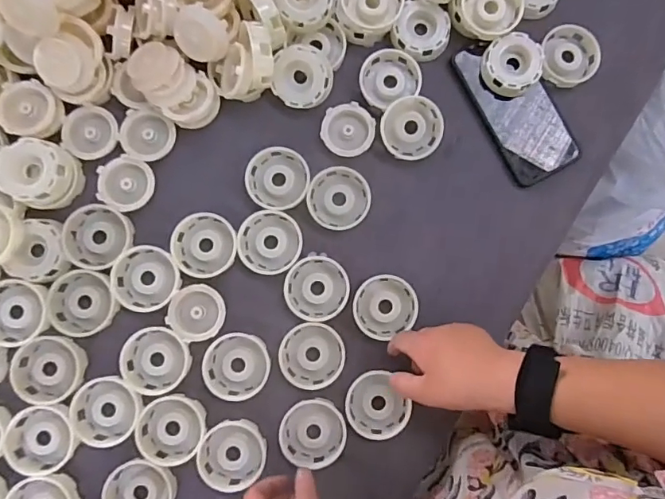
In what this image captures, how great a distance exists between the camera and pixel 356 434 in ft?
1.584

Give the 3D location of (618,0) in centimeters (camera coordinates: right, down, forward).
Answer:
(30.2, -26.3, 47.3)

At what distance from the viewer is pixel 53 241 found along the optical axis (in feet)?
1.621

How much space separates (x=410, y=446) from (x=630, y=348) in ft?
1.557

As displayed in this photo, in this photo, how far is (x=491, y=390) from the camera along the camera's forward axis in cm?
36.1

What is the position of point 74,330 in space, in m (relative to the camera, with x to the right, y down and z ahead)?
(-0.244, 0.076, 0.509)

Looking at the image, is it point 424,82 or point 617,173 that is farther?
point 617,173

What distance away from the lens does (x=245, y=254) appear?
0.499m

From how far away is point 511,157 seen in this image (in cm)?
47.4

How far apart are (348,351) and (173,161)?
25.7 centimetres

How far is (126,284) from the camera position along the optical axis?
50.1 centimetres

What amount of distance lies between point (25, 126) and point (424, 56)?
393 mm

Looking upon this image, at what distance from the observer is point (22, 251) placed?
1.628 ft

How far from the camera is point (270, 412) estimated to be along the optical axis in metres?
0.493

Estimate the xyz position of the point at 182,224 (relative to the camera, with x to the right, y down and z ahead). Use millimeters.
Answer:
(-143, -26, 496)

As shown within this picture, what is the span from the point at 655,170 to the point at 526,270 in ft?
0.682

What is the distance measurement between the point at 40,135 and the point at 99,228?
4.07 inches

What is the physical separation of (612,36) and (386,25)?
23.8cm

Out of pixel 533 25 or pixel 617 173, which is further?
pixel 617 173

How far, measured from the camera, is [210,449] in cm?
49.8

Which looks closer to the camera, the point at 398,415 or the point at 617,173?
the point at 398,415
